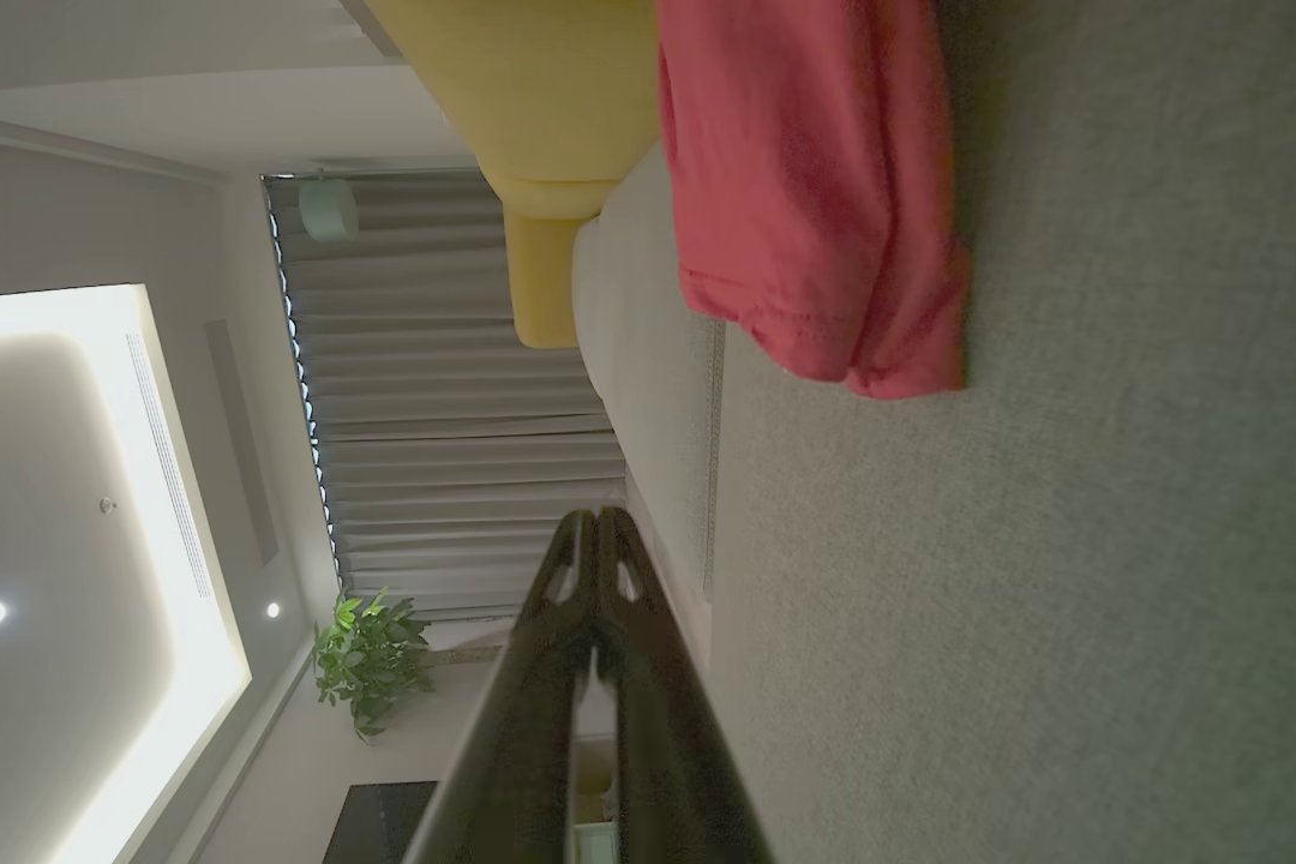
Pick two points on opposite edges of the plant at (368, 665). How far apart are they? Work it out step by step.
Actual size ≈ 56.9 cm
Opposite edges: (319, 668), (418, 662)
Size in pixels = √((418 - 319)² + (668 - 662)²) = 99 px
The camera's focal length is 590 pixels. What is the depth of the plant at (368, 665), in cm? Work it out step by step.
Depth = focal length · actual size / size in pixels = 590 · 56.9 / 99 = 339.1 cm
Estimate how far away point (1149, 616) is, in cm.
11.0
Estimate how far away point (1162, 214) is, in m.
0.103
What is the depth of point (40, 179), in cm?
212.8
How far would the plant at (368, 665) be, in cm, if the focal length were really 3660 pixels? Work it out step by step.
Depth = focal length · actual size / size in pixels = 3660 · 56.9 / 99 = 2103.6 cm
